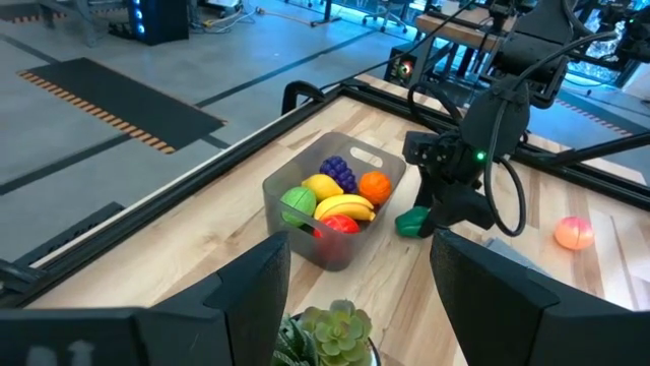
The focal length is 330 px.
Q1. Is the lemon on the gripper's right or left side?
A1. left

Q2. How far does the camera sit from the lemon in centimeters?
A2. 49.1 centimetres

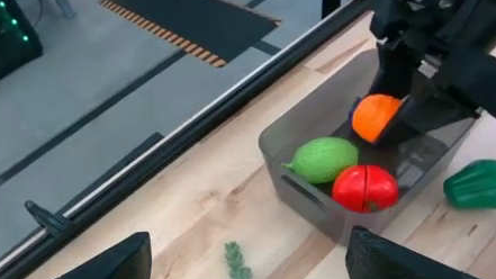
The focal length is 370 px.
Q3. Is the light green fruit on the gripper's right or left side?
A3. right

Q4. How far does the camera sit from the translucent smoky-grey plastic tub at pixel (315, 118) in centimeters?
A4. 41.2 centimetres

